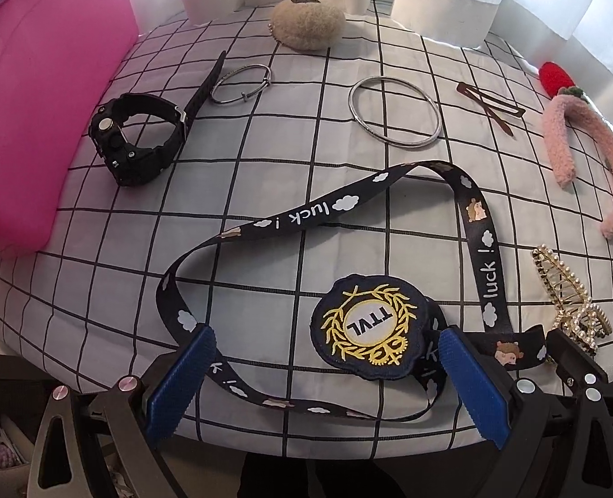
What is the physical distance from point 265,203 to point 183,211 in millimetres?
52

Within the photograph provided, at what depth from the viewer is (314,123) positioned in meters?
0.18

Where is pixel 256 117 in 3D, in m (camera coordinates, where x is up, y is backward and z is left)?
(0.093, -0.179, 0.037)

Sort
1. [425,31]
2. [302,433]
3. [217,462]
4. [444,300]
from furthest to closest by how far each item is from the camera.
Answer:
[217,462] → [425,31] → [444,300] → [302,433]

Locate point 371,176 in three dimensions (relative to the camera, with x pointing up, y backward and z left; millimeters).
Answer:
(43, -157, -38)

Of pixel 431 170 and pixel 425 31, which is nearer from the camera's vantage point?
pixel 431 170

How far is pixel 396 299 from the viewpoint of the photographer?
123 mm

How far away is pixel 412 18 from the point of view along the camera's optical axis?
19.8 centimetres

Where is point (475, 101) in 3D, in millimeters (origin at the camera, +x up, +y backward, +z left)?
(130, -185, -146)

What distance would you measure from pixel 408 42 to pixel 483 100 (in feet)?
0.32

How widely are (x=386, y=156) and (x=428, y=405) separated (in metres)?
0.15

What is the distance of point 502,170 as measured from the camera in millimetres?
165

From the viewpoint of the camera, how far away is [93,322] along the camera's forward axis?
0.14 metres

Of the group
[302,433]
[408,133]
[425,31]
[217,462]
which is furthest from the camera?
[217,462]

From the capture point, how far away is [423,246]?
0.15 m

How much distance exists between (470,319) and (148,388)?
0.16 metres

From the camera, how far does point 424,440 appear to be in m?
0.12

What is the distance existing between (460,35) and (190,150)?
0.939 ft

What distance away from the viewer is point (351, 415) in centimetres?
12.1

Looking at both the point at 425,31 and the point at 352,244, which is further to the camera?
the point at 425,31

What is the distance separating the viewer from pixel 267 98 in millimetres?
185

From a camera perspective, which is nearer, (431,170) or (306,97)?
(431,170)

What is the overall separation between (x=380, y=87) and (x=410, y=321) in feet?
0.58
